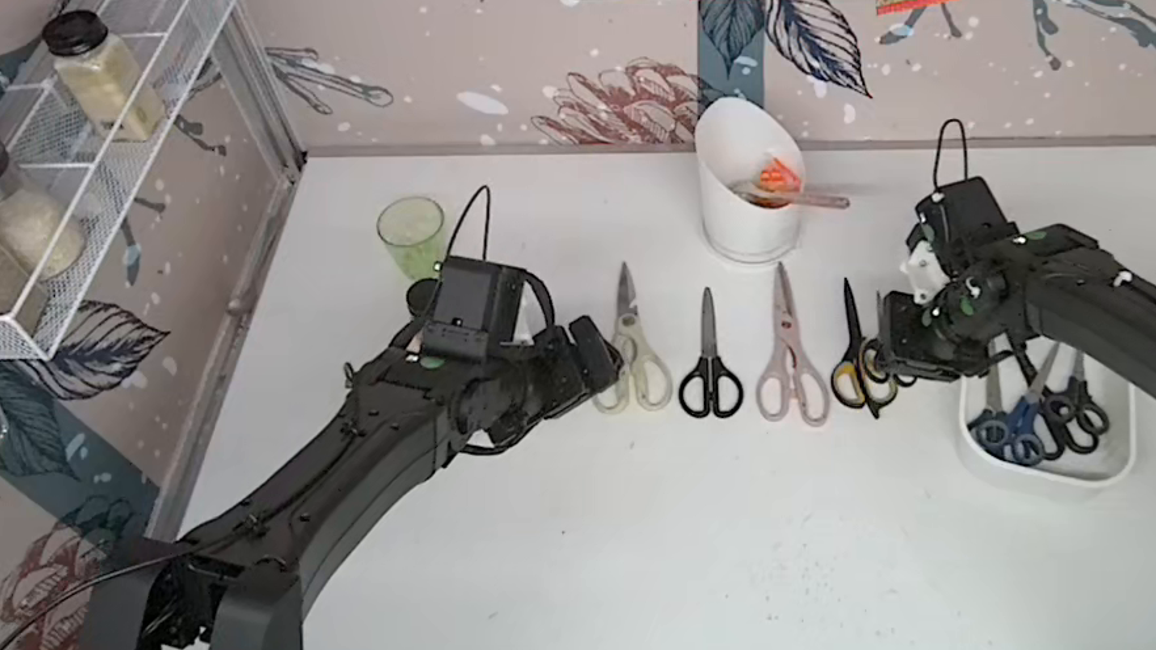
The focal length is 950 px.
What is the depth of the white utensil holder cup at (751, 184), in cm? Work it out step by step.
Actual span ~ 19.2 cm
Opposite edges: (751, 101), (751, 267)
Span in the image = 267 - 101 = 166 px
Distance from the camera = focal length * actual span / span in the image = 950 * 19.2 / 166 = 109.9 cm
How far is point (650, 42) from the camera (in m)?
1.18
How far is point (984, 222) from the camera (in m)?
0.78
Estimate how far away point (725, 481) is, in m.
0.94
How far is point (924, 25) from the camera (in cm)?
116.4
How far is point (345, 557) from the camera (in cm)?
53.0
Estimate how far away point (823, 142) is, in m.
1.27
